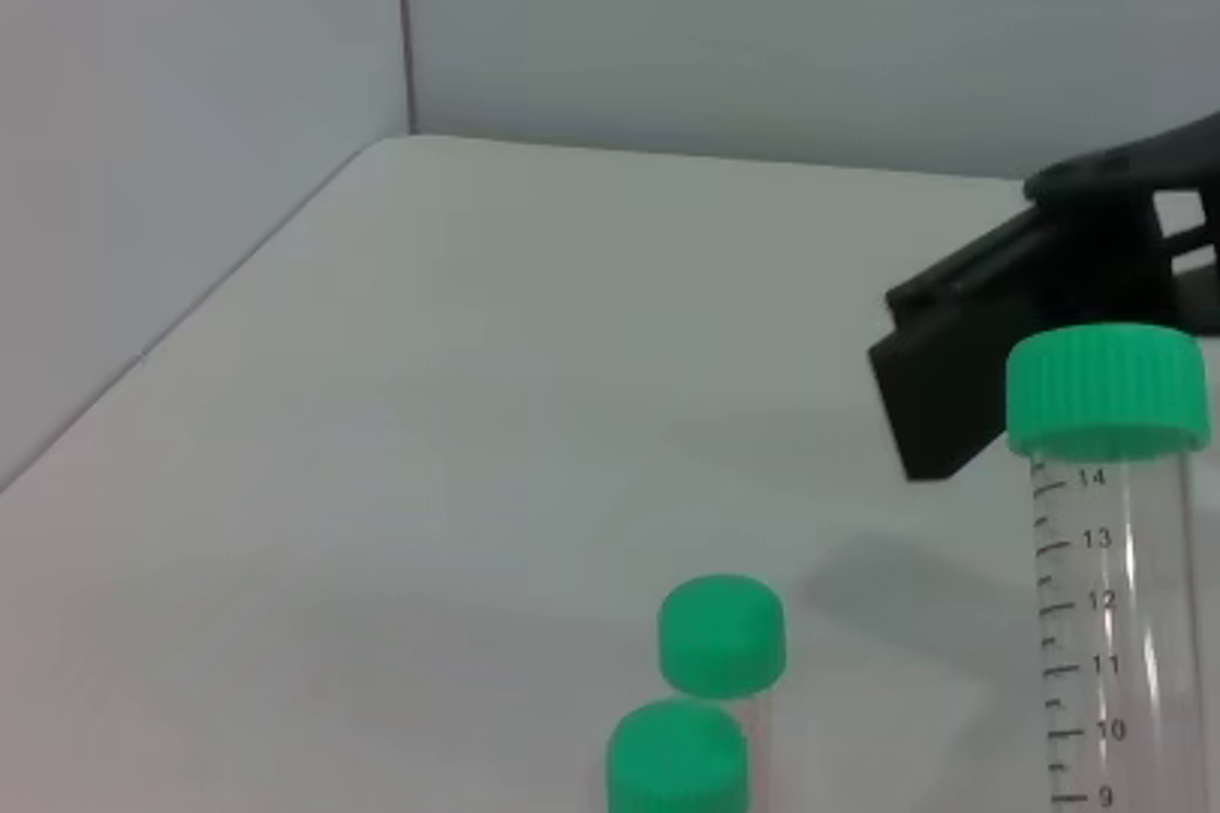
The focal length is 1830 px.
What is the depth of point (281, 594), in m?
0.496
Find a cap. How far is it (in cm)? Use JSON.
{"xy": [724, 624], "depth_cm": 29.3}
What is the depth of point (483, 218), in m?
0.720
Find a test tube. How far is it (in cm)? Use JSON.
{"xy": [676, 757], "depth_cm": 26.5}
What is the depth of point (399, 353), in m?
0.618
